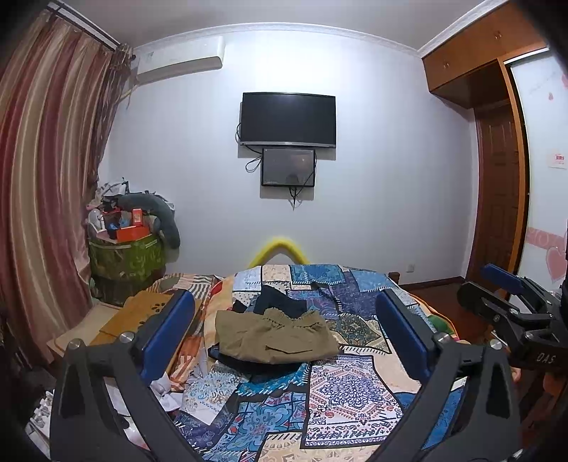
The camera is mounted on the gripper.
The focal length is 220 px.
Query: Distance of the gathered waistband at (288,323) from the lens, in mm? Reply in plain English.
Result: The range from the camera to the gathered waistband at (288,323) is 597 mm.
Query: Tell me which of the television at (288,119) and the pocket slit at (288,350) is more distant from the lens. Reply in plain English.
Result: Seen from the camera, of the television at (288,119) and the pocket slit at (288,350) the further one is the television.
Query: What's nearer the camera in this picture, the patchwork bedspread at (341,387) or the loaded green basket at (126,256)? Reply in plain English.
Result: Between the patchwork bedspread at (341,387) and the loaded green basket at (126,256), the one more in the foreground is the patchwork bedspread.
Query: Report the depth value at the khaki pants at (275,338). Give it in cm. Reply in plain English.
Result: From where the picture was taken, the khaki pants at (275,338) is about 52.8 cm away.
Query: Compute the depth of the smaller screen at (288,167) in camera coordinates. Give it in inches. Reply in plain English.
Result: The distance from the camera to the smaller screen at (288,167) is 61.7 in.
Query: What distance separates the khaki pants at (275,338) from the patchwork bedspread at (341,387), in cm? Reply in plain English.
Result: The 3D distance between the khaki pants at (275,338) and the patchwork bedspread at (341,387) comes to 23.2 cm.
